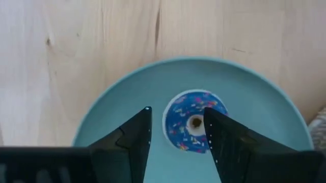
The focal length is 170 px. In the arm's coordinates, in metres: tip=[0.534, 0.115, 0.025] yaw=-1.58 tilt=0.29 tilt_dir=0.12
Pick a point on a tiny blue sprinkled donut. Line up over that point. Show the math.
Tiny blue sprinkled donut: pixel (193, 121)
Spot straight below the gripper: (177, 117)
Offset right in the picture ≈ 0.012 m
Offset up in the picture ≈ -0.003 m
Picture right, in the arm's axes = (cos(yaw), sin(yaw)) = (cos(-1.58), sin(-1.58)) = (-0.009, -1.000)
Picture up, in the arm's axes = (-sin(yaw), cos(yaw)) = (1.000, -0.009)
Move = offset right · picture right + offset up · picture up = 0.012 · (-0.009, -1.000) + (-0.003) · (1.000, -0.009) = (-0.003, -0.012) m
New position = tip + move = (0.534, 0.115) + (-0.003, -0.012) = (0.531, 0.103) m
Length of the move = √((-0.003)² + (-0.012)²) = 0.012 m
Lined up before the move (within 0.02 m)? 0.012 < 0.02, so yes
